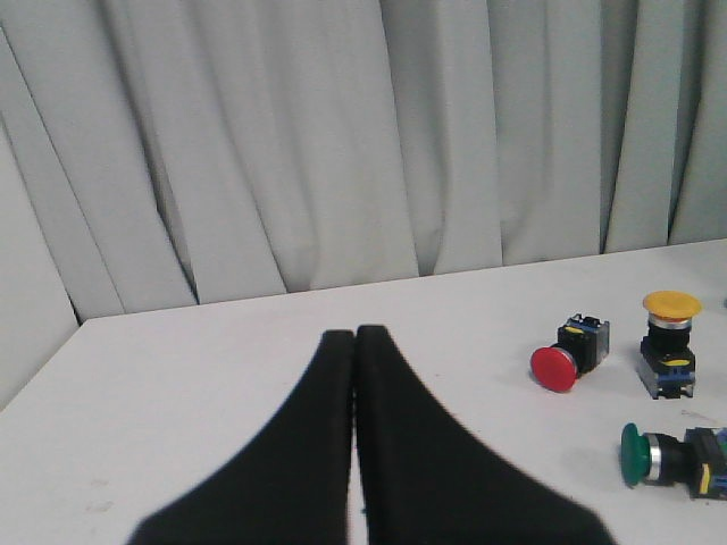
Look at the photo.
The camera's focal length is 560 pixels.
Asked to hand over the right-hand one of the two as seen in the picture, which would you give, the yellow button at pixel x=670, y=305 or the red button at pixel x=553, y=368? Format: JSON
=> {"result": "the yellow button"}
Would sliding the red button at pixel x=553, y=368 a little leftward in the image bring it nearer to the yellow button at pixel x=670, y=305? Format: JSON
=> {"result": "no"}
